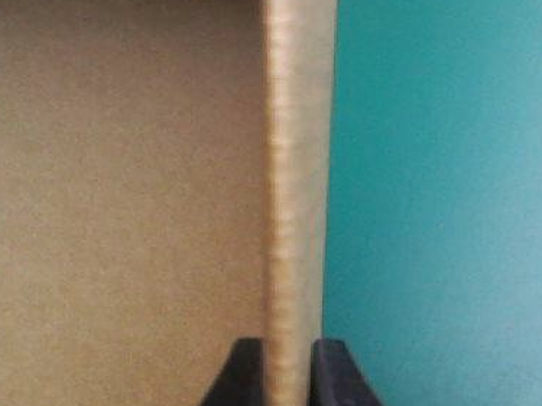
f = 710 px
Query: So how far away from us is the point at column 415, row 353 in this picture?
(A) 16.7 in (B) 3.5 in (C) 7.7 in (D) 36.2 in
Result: (A) 16.7 in
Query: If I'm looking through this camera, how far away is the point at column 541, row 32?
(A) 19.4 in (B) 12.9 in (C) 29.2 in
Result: (A) 19.4 in
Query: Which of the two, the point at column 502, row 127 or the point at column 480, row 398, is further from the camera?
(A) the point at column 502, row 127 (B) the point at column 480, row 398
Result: (A) the point at column 502, row 127
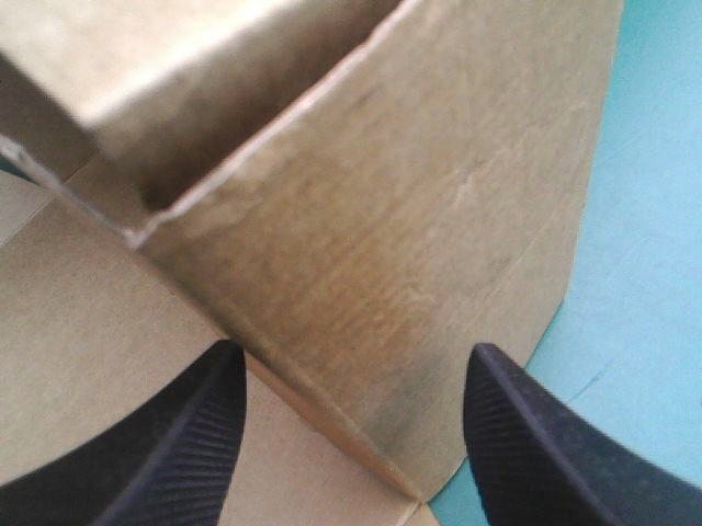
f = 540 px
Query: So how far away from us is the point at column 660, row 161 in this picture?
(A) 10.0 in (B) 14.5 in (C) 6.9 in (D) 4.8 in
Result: (A) 10.0 in
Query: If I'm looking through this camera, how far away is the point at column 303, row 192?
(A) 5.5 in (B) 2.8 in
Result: (B) 2.8 in
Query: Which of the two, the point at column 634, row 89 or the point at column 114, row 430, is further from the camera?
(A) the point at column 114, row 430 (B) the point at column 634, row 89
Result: (B) the point at column 634, row 89
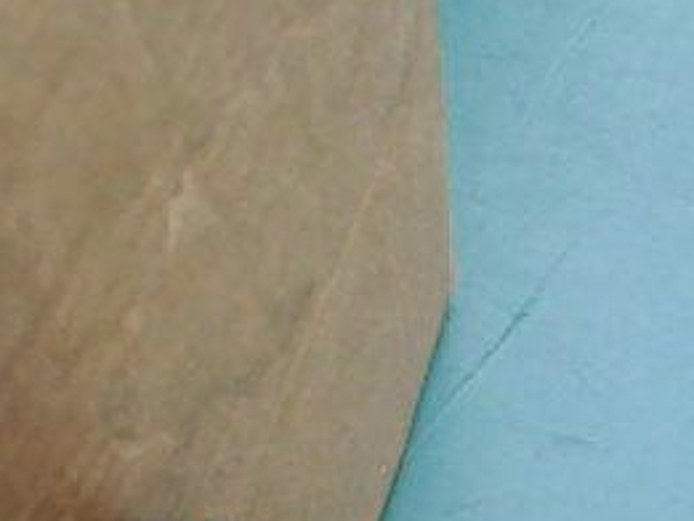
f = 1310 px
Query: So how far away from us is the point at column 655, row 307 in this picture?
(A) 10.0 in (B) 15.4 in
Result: (A) 10.0 in
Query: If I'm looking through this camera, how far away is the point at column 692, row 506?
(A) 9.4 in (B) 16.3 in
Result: (A) 9.4 in
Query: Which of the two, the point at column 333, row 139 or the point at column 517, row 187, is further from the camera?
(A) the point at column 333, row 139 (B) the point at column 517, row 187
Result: (B) the point at column 517, row 187
